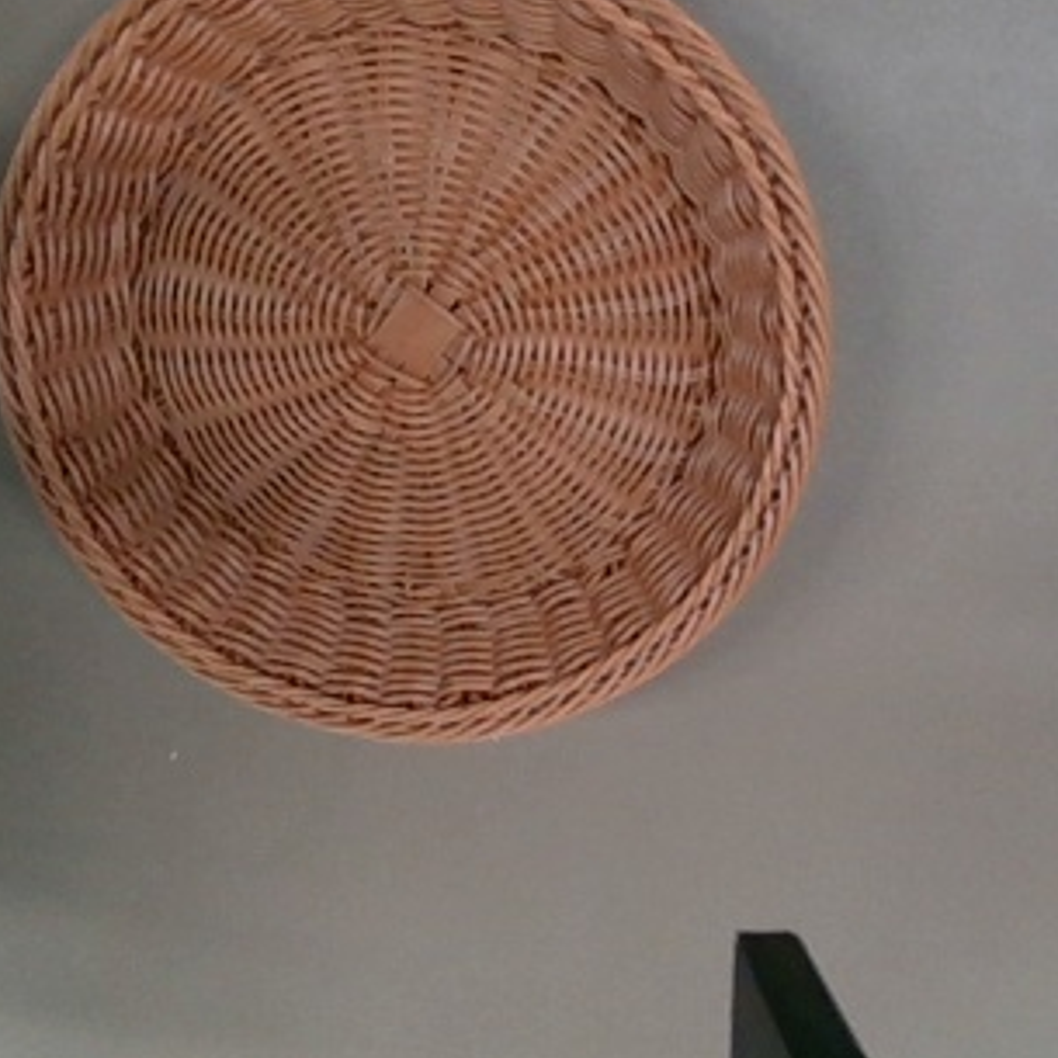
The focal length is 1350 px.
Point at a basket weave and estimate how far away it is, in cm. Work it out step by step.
Location: (411, 300)
Edge pixels: (107, 17), (713, 623)
Size in pixels = sqrt((713 - 107)**2 + (623 - 17)**2) = 857 px
Real size ~ 28.8 cm
Depth = focal length * real size / size in pixels = 1350 * 28.8 / 857 = 45.4 cm
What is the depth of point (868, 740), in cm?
55.2
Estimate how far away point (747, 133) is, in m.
0.43
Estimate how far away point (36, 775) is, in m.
0.59
